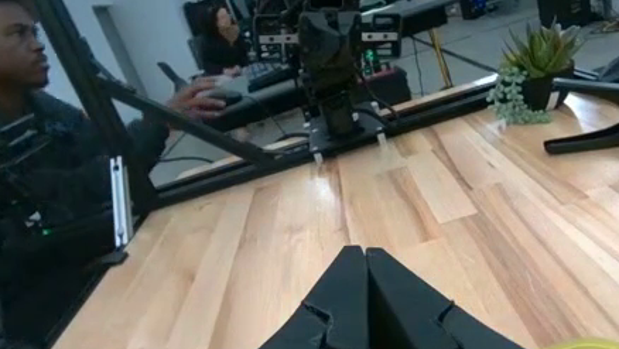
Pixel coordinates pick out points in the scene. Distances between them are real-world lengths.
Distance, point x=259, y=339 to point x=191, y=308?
Approx. 4.3in

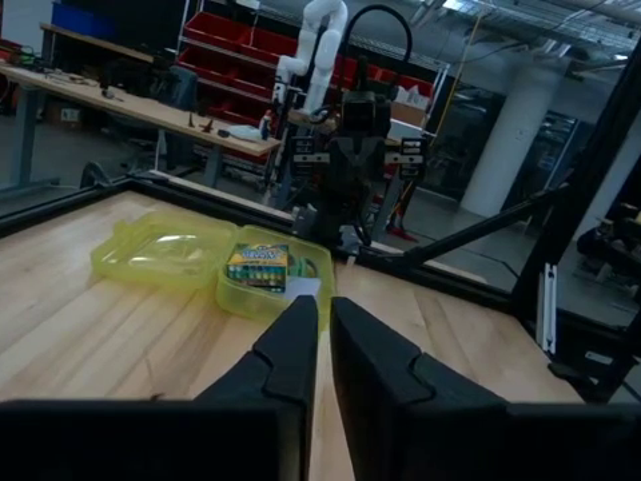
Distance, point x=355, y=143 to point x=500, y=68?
Approx. 200.2in

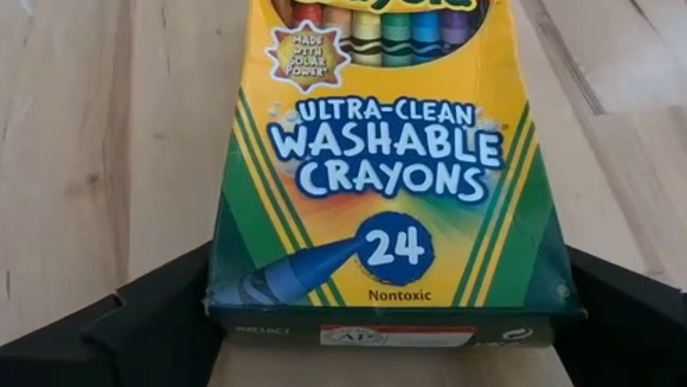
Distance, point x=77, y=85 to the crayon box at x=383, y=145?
Approx. 3.8in

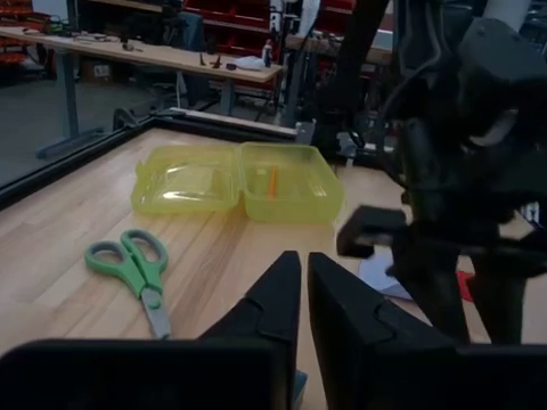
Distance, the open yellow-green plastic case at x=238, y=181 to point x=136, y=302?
Approx. 9.7in

